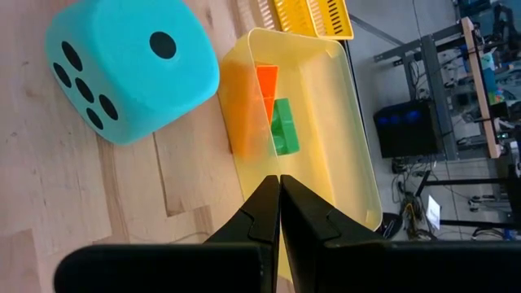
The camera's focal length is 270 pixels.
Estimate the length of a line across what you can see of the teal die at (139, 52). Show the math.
True size ≈ 10.4 cm
Endpoints: (66, 95), (197, 19)
Apparent size = √((197 − 66)² + (95 − 19)²) = 151 px
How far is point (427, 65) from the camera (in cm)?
241.8
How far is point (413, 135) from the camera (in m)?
2.248
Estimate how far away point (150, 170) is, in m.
0.226
